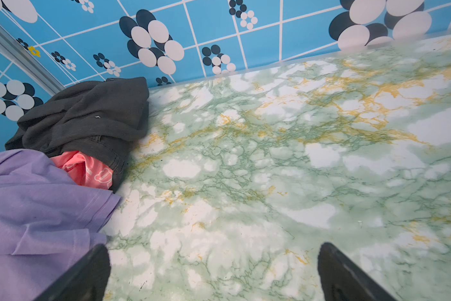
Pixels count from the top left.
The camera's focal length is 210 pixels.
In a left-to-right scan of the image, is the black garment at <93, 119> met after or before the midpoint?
before

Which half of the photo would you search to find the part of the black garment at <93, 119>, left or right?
left

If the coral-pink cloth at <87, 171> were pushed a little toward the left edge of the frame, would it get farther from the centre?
yes

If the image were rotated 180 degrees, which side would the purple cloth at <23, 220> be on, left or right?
right

